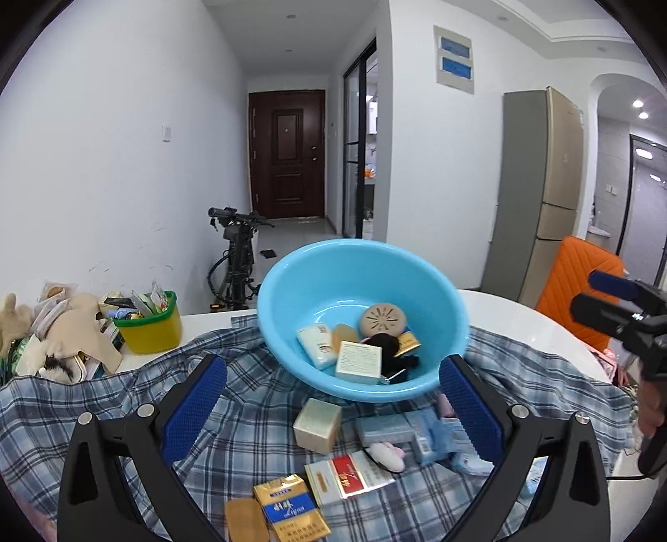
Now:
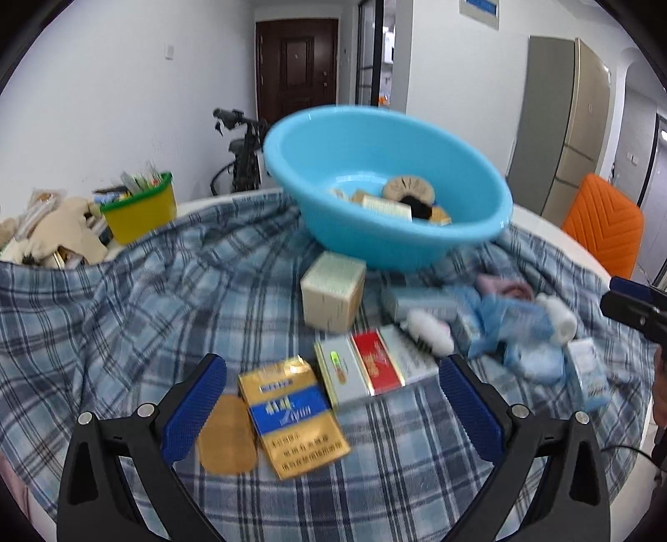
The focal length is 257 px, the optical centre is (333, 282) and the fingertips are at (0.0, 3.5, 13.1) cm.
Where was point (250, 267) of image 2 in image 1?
[253, 403]
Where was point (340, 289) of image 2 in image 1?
[322, 430]
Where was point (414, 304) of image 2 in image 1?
[378, 435]
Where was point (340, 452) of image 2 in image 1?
[324, 533]
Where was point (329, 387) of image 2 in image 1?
[316, 493]
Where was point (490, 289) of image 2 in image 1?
[445, 409]
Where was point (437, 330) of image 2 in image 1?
[392, 456]
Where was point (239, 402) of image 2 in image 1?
[255, 502]
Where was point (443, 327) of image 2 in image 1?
[396, 453]
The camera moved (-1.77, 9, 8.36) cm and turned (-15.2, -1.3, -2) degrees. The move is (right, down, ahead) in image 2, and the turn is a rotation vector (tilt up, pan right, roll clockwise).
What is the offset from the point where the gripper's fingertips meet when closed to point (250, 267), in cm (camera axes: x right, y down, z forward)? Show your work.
Match in image 1: (253, 403)
Lens distortion: too large to triangulate
Estimated depth ≈ 26.3 cm
Right of the camera ≈ -8.8 cm
Down from the camera ≈ -1.5 cm
Offset = (right, down, depth) − fingertips = (-8.8, -1.5, 26.3) − (0.0, 3.5, 13.1) = (-8.8, -5.0, 13.2) cm
Between the fingers? no
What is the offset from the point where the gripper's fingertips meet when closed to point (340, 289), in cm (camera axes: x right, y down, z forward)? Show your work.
Match in image 1: (322, 430)
Lens distortion: too large to triangulate
Estimated depth ≈ 21.2 cm
Right of the camera = (x − centre x) × depth ÷ focal length = (340 − 333) × 21.2 ÷ 257 = 0.6 cm
Down from the camera = (y − centre y) × depth ÷ focal length = (289 − 282) × 21.2 ÷ 257 = 0.6 cm
Offset = (right, down, depth) − fingertips = (0.6, 0.6, 21.2) − (0.0, 3.5, 13.1) = (0.6, -2.9, 8.1) cm
Between the fingers? no
